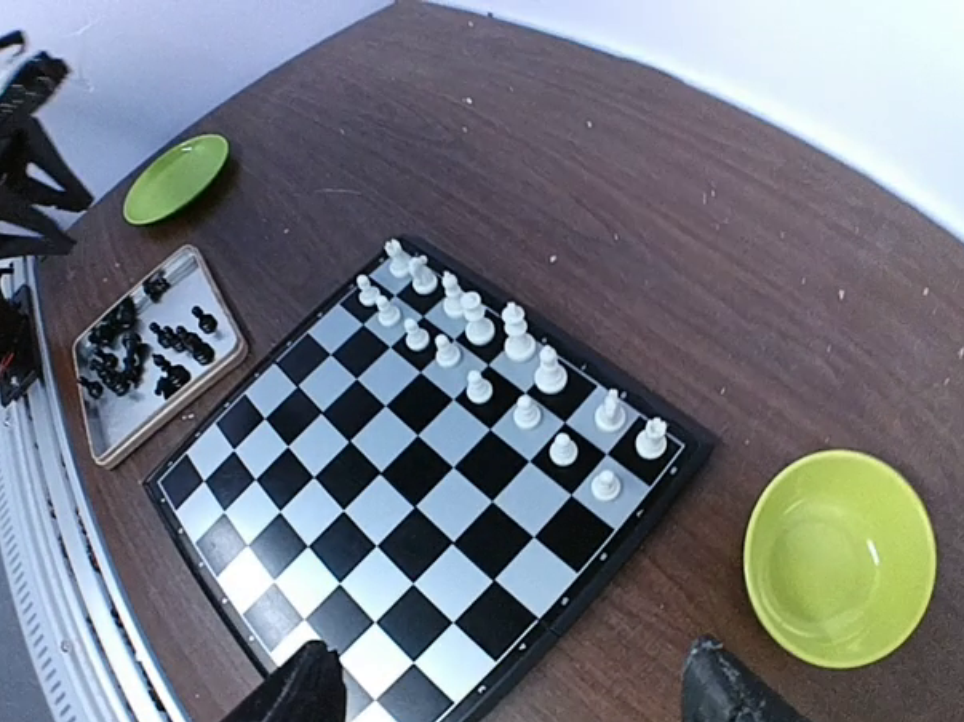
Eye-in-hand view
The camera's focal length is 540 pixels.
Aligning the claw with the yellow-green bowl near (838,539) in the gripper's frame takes 7.6 in right and 4.0 in down.
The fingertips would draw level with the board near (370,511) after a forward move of 7.4 in.
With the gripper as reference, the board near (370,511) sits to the left.
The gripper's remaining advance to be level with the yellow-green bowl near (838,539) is 5.6 in.
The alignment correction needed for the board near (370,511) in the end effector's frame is 3.1 in left and 4.2 in down.
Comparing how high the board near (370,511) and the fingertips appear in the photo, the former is higher.
